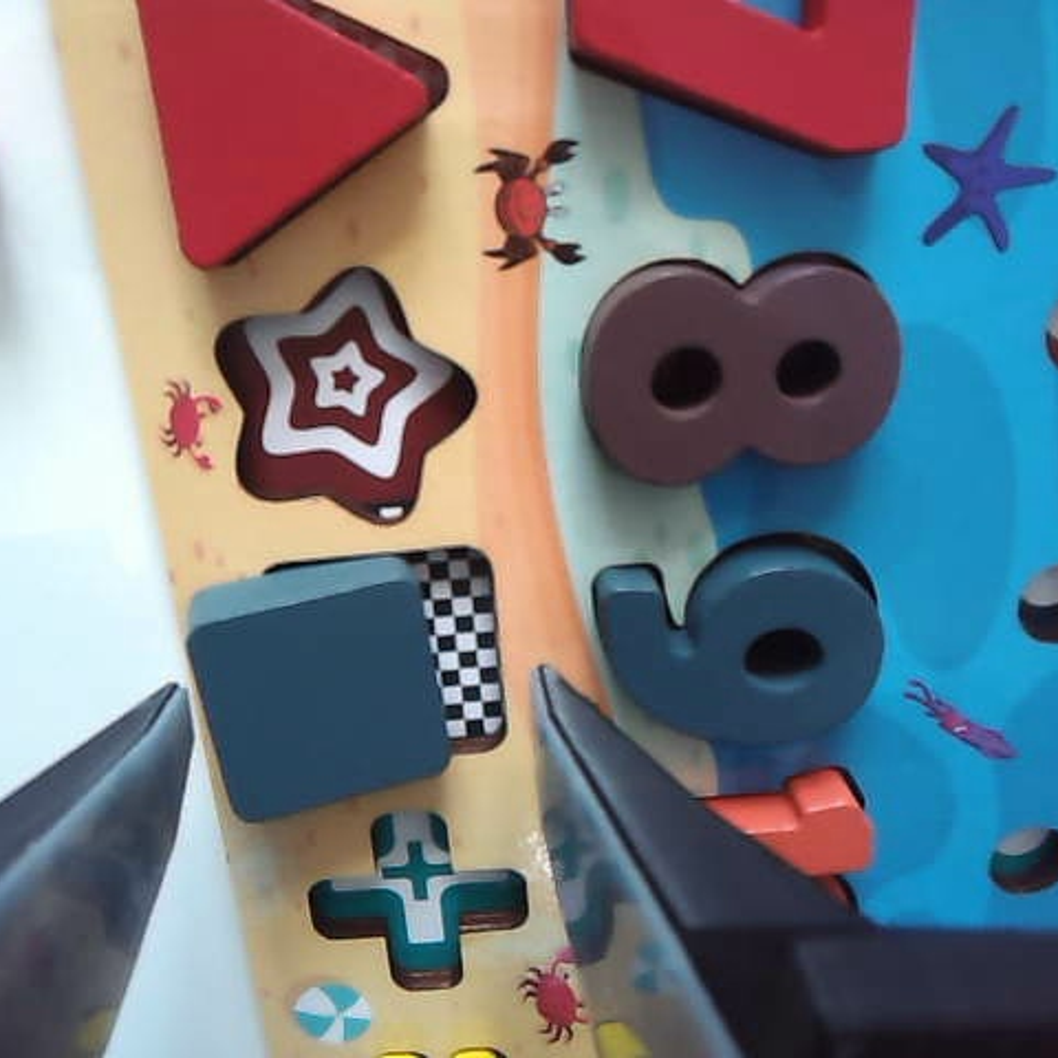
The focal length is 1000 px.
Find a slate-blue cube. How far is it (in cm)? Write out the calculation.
Position in the image: (309, 655)
Opposite edges: (290, 569), (350, 795)
Apparent size = sqrt((350 - 290)^2 + (795 - 569)^2) = 234 px
True size: about 3.3 cm
Distance from the camera = focal length * true size / apparent size = 1000 * 3.3 / 234 = 14.1 cm
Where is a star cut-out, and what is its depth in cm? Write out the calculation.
Position in the image: (353, 446)
Opposite edges: (239, 457), (450, 360)
Apparent size = sqrt((450 - 239)^2 + (457 - 360)^2) = 232 px
True size: about 3.4 cm
Distance from the camera = focal length * true size / apparent size = 1000 * 3.4 / 232 = 14.7 cm
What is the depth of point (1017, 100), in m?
0.125
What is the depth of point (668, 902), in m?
0.067
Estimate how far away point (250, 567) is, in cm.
14.9
